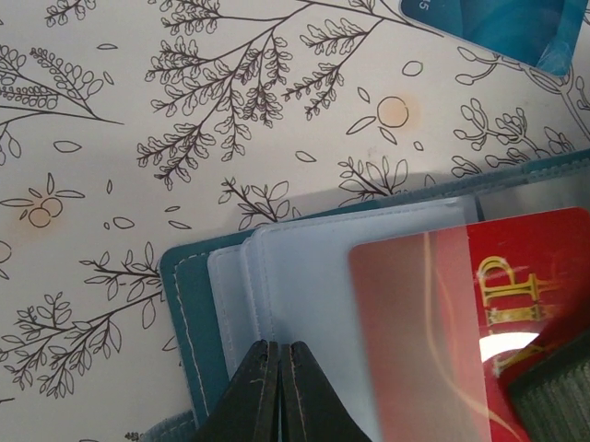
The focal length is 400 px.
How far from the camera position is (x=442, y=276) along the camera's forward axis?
97mm

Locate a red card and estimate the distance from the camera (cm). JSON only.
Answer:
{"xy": [472, 313], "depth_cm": 9.7}

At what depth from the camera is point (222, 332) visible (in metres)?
0.100

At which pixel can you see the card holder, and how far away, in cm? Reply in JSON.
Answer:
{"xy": [190, 304], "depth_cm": 9.9}

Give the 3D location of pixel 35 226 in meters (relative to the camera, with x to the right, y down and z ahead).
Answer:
(-0.064, 0.001, 0.095)

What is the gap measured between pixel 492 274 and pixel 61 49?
0.392ft

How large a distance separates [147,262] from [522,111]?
0.371ft

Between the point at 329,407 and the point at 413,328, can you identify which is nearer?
the point at 329,407

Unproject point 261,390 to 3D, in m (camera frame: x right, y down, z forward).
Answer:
(-0.006, 0.029, 0.068)

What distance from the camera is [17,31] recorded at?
0.095 metres

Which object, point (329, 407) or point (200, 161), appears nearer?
point (329, 407)

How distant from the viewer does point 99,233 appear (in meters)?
0.098

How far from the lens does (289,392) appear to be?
70mm

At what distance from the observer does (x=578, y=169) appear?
119 millimetres

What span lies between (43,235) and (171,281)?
34 millimetres

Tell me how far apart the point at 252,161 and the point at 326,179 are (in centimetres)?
2.0

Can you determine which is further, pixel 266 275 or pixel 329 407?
pixel 266 275

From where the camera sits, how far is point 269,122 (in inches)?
4.15

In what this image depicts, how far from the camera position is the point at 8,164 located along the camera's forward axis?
0.094 m
